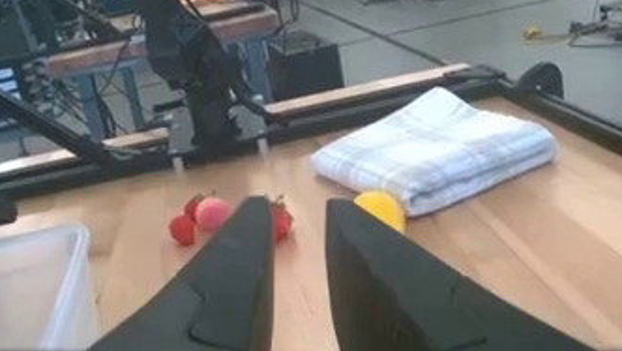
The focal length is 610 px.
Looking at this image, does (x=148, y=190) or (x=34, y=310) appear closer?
(x=34, y=310)

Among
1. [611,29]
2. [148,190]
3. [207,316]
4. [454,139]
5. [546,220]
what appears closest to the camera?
[207,316]

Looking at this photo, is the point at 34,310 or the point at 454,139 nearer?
the point at 34,310

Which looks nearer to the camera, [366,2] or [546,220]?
[546,220]

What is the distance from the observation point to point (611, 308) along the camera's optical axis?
0.38 meters

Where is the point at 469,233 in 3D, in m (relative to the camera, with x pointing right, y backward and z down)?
(0.119, -0.481, 0.043)

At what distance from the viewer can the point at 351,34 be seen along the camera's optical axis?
14.132 feet

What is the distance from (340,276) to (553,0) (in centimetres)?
514.1

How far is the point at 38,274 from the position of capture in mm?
410

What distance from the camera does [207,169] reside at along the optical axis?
0.69 meters

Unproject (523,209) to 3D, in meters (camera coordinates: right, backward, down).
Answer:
(0.166, -0.503, 0.026)

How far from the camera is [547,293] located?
1.318 feet

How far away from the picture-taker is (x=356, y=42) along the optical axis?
13.698 ft

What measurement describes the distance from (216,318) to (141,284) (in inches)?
17.20

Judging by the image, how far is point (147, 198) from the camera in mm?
638

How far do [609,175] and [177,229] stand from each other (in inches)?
14.52

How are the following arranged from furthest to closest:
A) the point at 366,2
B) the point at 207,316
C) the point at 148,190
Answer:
1. the point at 366,2
2. the point at 148,190
3. the point at 207,316

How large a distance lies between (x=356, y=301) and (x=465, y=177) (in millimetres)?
457

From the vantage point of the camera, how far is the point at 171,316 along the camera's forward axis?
0.07 m

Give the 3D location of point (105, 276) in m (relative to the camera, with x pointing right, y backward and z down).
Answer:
(-0.172, -0.498, 0.084)

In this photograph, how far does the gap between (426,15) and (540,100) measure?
405.1cm

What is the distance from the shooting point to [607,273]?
41.2 cm

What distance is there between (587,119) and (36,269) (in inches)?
20.38
